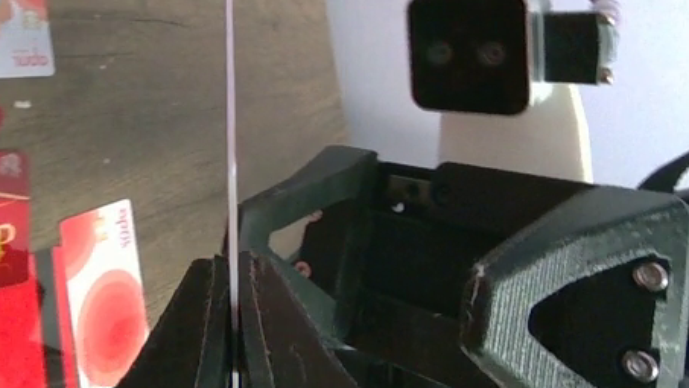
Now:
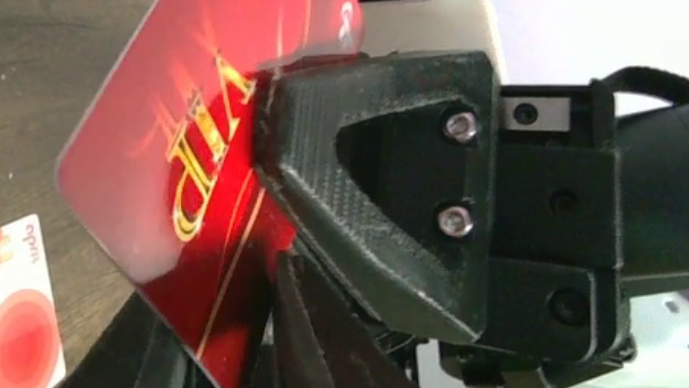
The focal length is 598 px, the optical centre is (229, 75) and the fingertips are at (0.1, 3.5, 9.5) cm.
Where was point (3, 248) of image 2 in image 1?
[99, 229]
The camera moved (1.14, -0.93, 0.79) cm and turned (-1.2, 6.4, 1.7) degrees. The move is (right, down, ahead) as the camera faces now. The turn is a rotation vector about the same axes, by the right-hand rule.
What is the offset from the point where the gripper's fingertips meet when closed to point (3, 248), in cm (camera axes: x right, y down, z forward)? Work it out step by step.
Same point in image 1: (99, 229)
Lens distortion: small
Corrected for the turn = (99, 229) rotated by (1.2, -6.4, -1.7) degrees = (33, 225)
Shift in x = 33 - 3 = 30 px
Pixels from centre = 33 - 229 = -196 px
Depth = (focal length * move right - pixels from centre * move ahead) / shift = (598 * 1.14 - (-196) * 0.79) / 30 = (681.72 - (-154.84)) / 30 = 836.56 / 30 = 27.9 cm
Right of the camera = (x - centre x) * depth / focal length = (3 - 229) * 27.9 / 598 = -10.5 cm
Down from the camera = (y - centre y) * depth / focal length = (248 - 75) * 27.9 / 598 = 8.1 cm
Offset = (right, down, depth) - fingertips = (-10.5, 8.1, 27.9) - (0.1, 3.5, 9.5) = (-10.6, 4.6, 18.4) cm
Would closing now pinch that exact spot? no
